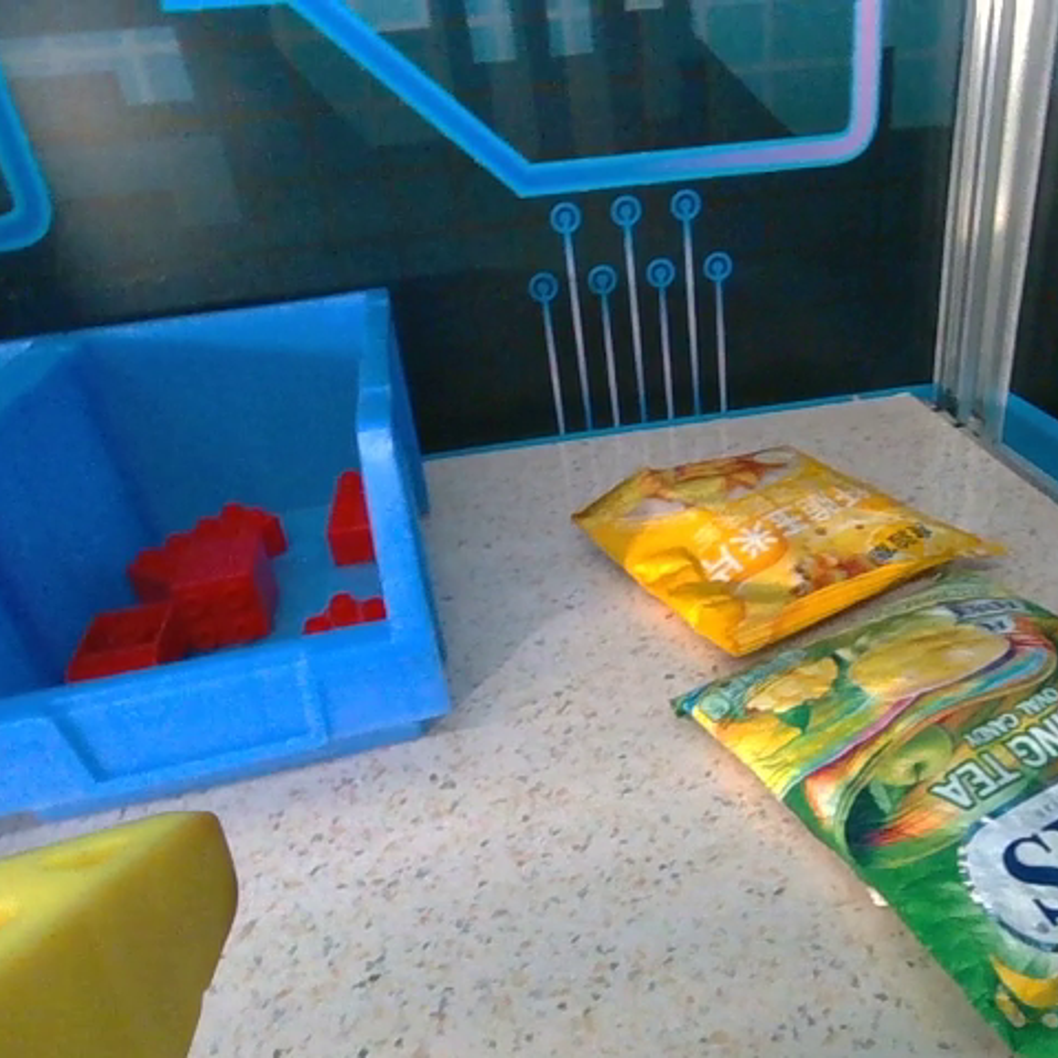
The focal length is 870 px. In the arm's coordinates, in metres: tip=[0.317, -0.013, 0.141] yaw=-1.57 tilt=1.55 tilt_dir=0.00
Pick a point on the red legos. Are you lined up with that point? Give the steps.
Red legos: at (201, 585)
Where the gripper would land if it went straight down: below the picture
Error right in the picture: about -0.188 m
Error up in the picture: about 0.233 m
Picture right, in the arm's axes = (cos(yaw), sin(yaw)) = (cos(-1.57), sin(-1.57)) = (0.001, -1.000)
Picture up, in the arm's axes = (-sin(yaw), cos(yaw)) = (1.000, 0.001)
Move = error right * picture right + error up * picture up = -0.188 * (0.001, -1.000) + 0.233 * (1.000, 0.001) = (0.233, 0.188) m
Goal = tip + move = (0.317, -0.013) + (0.233, 0.188) = (0.550, 0.175) m
Distance to move = sqrt(0.233^2 + 0.188^2) = 0.299 m
Lined up (within 0.02 m)? 0.299 >= 0.02, so no
